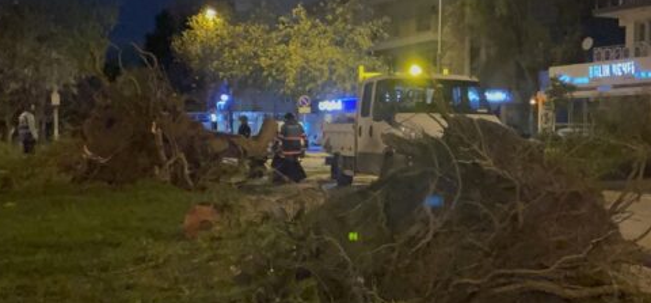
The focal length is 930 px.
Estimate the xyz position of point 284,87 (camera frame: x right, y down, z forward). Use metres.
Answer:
(-2.14, -3.31, 48.66)

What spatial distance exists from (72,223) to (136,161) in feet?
15.4

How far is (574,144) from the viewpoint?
6835mm

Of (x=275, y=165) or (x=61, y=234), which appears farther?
(x=275, y=165)

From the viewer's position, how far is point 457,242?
5685 mm

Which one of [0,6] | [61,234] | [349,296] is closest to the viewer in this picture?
[349,296]

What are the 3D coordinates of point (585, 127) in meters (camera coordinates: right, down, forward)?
(2.16, -0.20, 7.64)

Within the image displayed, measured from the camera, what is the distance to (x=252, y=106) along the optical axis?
68980 millimetres

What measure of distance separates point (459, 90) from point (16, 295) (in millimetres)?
9770

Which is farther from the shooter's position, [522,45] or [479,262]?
[522,45]

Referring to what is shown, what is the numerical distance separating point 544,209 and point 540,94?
2774cm

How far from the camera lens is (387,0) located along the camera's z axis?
57291mm

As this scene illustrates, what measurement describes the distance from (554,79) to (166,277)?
25.5m

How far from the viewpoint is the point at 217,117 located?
6571cm

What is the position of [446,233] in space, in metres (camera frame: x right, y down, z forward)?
(0.76, 0.51, 5.82)

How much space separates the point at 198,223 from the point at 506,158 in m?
5.57

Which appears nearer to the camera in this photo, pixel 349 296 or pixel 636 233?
pixel 349 296

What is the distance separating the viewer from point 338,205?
6.30 m

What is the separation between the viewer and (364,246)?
5.80 metres

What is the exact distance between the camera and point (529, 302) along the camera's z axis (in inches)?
221

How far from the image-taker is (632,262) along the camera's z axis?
598 cm

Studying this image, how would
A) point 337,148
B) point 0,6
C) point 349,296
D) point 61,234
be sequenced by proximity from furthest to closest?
1. point 0,6
2. point 337,148
3. point 61,234
4. point 349,296

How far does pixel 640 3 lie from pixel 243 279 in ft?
113
